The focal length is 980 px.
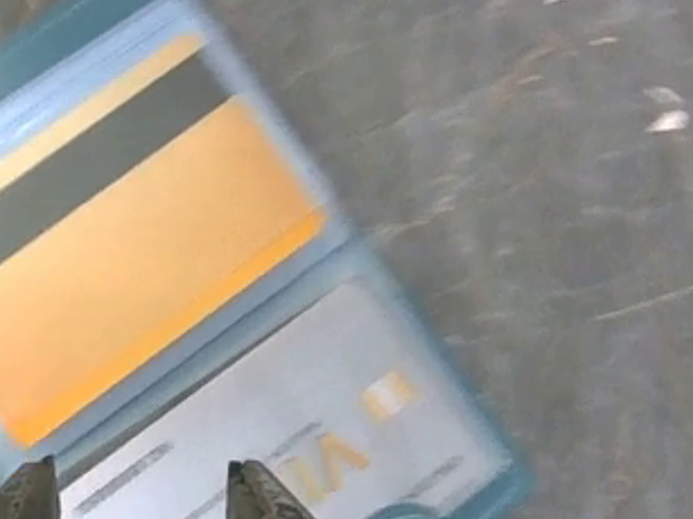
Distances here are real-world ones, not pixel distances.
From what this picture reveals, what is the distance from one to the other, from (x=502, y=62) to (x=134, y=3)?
9.4 centimetres

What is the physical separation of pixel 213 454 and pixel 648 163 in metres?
0.135

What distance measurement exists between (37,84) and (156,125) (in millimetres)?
28

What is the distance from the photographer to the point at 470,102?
25.6 centimetres

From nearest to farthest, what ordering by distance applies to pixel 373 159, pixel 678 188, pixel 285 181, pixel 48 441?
pixel 48 441 < pixel 285 181 < pixel 373 159 < pixel 678 188

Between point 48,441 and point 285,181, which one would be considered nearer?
point 48,441

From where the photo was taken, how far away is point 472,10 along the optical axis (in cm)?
26.0

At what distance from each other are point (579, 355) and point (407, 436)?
5.4cm

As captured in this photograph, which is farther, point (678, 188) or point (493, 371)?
point (678, 188)

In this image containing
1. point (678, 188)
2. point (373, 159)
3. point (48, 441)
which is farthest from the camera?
point (678, 188)

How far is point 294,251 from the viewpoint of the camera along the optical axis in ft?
0.733

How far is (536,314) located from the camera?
254 mm

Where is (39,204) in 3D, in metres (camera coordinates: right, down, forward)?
(-0.066, -0.012, 0.205)

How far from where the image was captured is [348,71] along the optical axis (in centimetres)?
24.7

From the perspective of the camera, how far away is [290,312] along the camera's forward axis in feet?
0.730

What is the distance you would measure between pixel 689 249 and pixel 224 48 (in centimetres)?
13.0

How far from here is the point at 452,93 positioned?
0.255 metres

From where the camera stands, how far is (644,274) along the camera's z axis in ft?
0.868

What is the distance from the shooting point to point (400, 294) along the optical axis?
24.1 centimetres

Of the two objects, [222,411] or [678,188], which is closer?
[222,411]

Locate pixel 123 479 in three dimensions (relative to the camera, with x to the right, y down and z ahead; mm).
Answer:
(-48, 48, 205)

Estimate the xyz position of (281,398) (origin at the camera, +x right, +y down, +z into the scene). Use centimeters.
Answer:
(-1.5, 3.1, 21.9)

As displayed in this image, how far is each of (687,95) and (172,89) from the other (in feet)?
0.445
